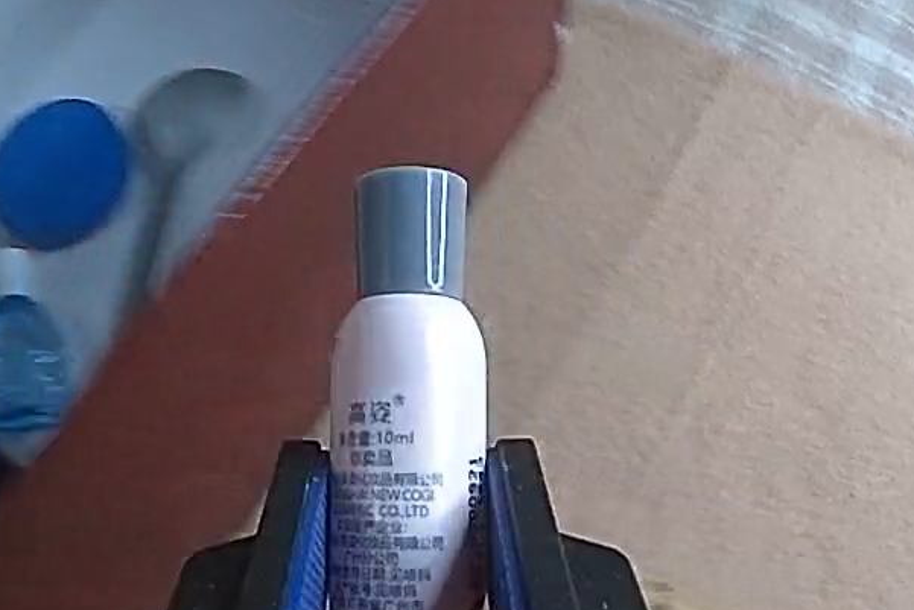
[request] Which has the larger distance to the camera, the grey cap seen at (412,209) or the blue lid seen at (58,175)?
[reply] The blue lid.
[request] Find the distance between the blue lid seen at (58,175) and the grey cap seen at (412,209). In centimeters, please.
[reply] 18.8 cm.
